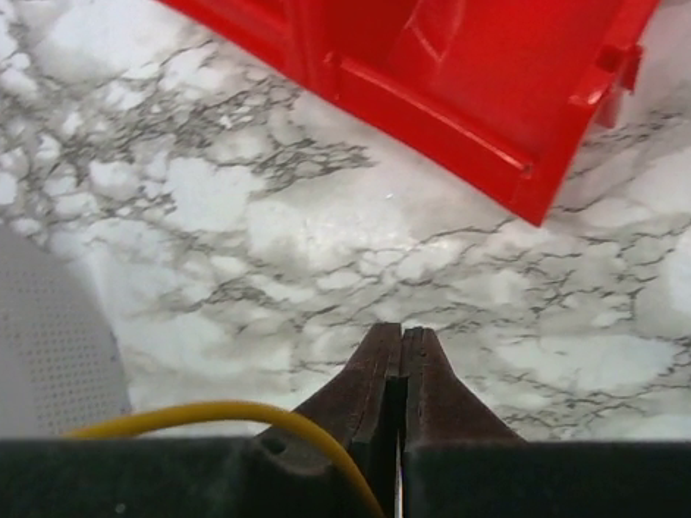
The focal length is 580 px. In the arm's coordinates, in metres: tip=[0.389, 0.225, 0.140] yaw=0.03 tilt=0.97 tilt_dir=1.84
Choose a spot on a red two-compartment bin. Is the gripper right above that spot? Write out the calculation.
Red two-compartment bin: at (474, 33)
Spot straight below the gripper: (500, 323)
Error right in the image ≈ -0.008 m
Error up in the image ≈ 0.134 m
Image right, in the arm's axes = (cos(yaw), sin(yaw)) = (cos(0.03), sin(0.03)) = (1.000, 0.030)
Image up, in the arm's axes = (-sin(yaw), cos(yaw)) = (-0.030, 1.000)
Move = error right * image right + error up * image up = -0.008 * (1.000, 0.030) + 0.134 * (-0.030, 1.000) = (-0.012, 0.134) m
Goal = tip + move = (0.389, 0.225) + (-0.012, 0.134) = (0.377, 0.359) m
Length of the move = sqrt((-0.012)^2 + 0.134^2) = 0.135 m
Lined up (within 0.02 m)? 0.135 >= 0.02, so no
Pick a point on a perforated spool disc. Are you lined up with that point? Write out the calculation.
Perforated spool disc: at (37, 363)
Spot straight below the gripper: (500, 323)
Error right in the image ≈ -0.227 m
Error up in the image ≈ -0.020 m
Image right, in the arm's axes = (cos(yaw), sin(yaw)) = (cos(0.03), sin(0.03)) = (1.000, 0.030)
Image up, in the arm's axes = (-sin(yaw), cos(yaw)) = (-0.030, 1.000)
Move = error right * image right + error up * image up = -0.227 * (1.000, 0.030) + (-0.020) * (-0.030, 1.000) = (-0.226, -0.027) m
Goal = tip + move = (0.389, 0.225) + (-0.226, -0.027) = (0.163, 0.198) m
Length of the move = sqrt((-0.226)^2 + (-0.027)^2) = 0.228 m
Lined up (within 0.02 m)? 0.228 >= 0.02, so no
